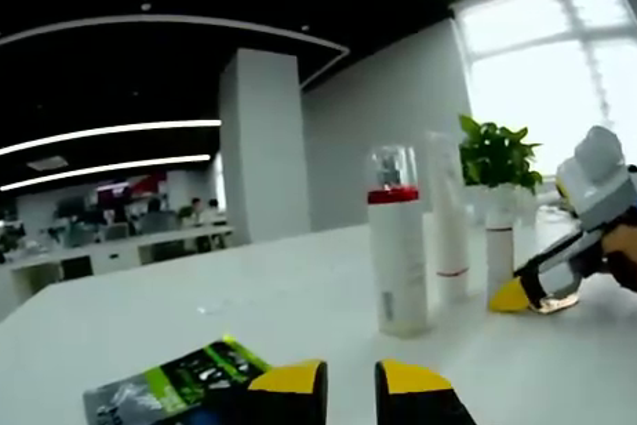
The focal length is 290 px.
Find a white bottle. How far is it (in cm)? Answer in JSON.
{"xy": [392, 199], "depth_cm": 23.5}
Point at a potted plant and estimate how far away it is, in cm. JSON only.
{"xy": [497, 153], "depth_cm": 81.7}
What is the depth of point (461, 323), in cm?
25.1
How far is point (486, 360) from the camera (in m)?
0.18
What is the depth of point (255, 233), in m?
2.64
